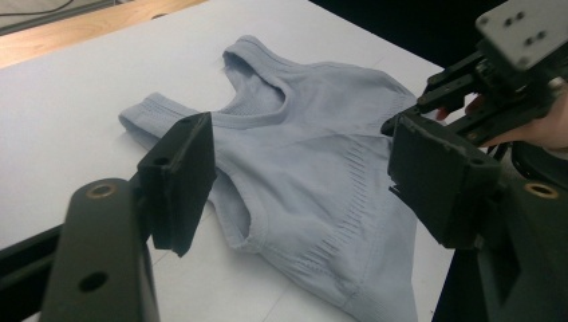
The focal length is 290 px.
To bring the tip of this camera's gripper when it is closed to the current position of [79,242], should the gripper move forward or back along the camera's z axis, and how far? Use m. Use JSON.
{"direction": "back", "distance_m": 0.048}

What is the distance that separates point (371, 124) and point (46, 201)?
0.341m

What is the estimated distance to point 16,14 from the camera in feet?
4.692

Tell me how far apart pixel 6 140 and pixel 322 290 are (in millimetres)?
319

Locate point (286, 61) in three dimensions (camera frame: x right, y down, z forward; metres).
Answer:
(0.003, -0.139, 0.405)

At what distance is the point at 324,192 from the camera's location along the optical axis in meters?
0.284

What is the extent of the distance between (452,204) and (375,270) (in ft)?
0.608

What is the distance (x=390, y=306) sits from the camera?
0.237 m

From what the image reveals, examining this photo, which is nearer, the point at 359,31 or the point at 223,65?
the point at 223,65

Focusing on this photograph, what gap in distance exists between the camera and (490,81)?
0.805ft

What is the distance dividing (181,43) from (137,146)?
19.7 centimetres

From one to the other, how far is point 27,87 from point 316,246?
13.79 inches

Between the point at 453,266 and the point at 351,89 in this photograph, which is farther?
the point at 351,89

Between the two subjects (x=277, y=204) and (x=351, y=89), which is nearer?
(x=277, y=204)

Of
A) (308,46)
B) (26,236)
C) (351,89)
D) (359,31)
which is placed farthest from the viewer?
(359,31)

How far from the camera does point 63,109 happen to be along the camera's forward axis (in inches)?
12.05

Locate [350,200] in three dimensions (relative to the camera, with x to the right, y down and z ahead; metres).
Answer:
(0.065, 0.039, 0.284)

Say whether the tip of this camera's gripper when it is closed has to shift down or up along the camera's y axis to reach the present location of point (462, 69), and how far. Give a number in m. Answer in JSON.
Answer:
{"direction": "up", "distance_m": 0.081}

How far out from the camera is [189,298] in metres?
0.217

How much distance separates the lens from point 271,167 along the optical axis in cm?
28.6

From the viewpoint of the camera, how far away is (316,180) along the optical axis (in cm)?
29.2

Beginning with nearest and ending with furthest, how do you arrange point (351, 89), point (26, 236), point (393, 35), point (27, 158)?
point (26, 236) < point (27, 158) < point (351, 89) < point (393, 35)

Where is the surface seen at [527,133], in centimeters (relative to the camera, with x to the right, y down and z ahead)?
(21.8, -2.5, 25.8)

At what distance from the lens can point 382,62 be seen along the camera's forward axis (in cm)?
47.7

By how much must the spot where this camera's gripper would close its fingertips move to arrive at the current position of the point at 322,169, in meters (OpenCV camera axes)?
(0.035, 0.014, 0.197)

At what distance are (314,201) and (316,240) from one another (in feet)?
0.138

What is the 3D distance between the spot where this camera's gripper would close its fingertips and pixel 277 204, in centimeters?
16.6
